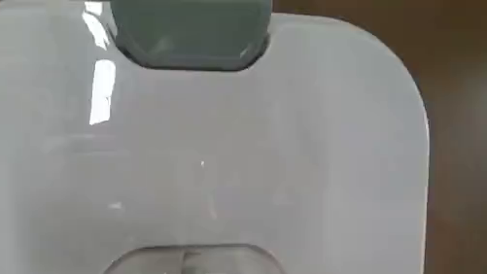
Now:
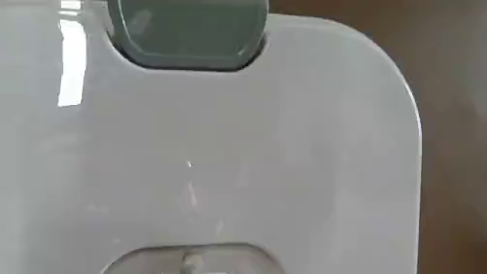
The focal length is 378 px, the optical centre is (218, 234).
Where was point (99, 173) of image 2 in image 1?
out of view
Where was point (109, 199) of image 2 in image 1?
out of view
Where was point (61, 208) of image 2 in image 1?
out of view
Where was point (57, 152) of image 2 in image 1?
out of view
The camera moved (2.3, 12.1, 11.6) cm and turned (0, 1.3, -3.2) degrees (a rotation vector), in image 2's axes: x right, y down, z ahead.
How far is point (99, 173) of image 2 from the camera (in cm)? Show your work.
Match in image 1: out of view, so can't triangulate
Depth: about 15.2 cm
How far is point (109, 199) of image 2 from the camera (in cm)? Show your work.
Match in image 1: out of view, so can't triangulate
Depth: about 15.4 cm
